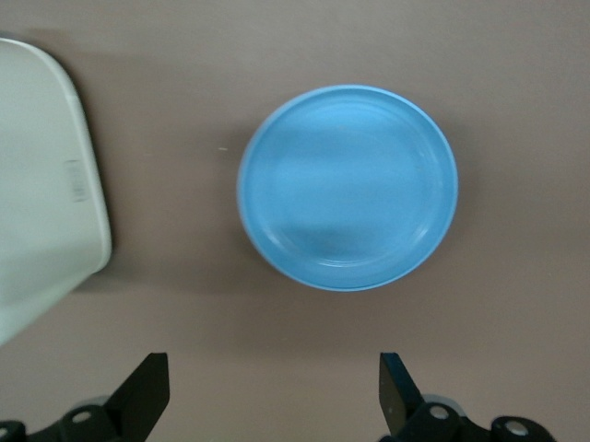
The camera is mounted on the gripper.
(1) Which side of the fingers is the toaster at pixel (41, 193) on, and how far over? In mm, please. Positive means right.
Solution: -195
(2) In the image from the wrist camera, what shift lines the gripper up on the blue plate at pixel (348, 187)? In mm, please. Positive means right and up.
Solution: [59, 83]
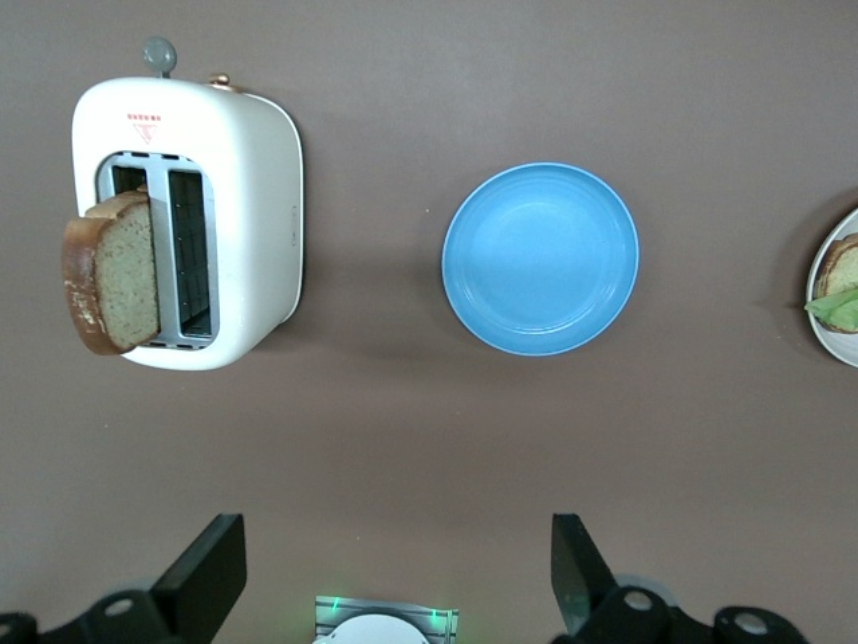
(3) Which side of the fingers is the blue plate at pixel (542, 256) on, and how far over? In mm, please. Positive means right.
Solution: 123
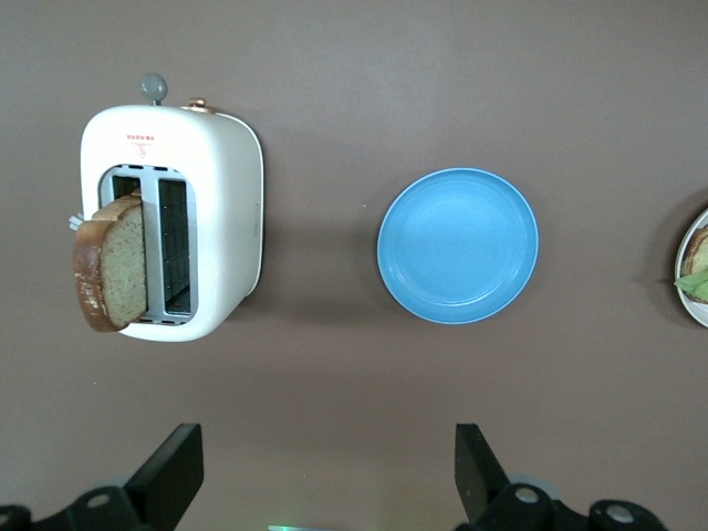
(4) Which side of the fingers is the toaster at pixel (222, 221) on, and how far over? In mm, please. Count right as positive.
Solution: -115
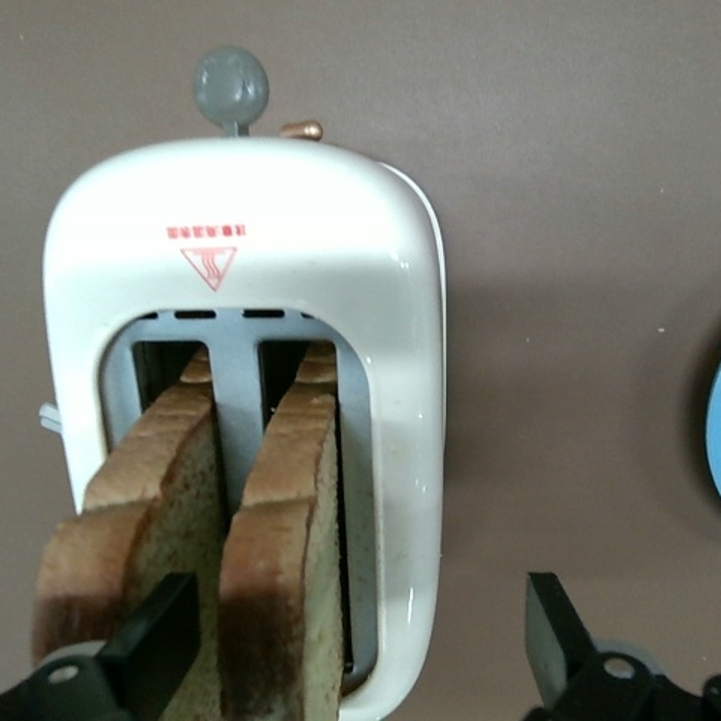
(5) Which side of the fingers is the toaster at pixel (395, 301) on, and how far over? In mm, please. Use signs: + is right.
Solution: 9
